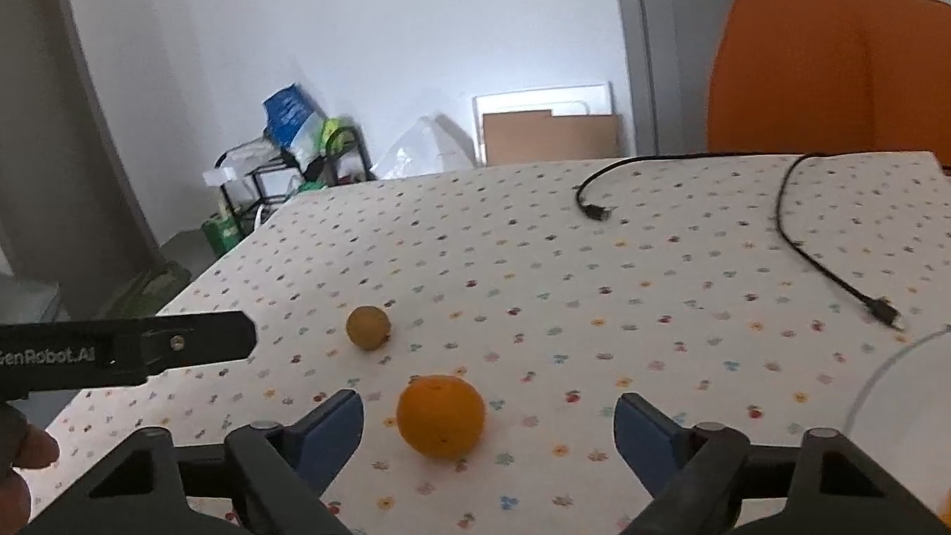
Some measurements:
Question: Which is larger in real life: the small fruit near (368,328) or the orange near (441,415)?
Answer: The orange

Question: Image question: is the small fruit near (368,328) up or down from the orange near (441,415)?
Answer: Up

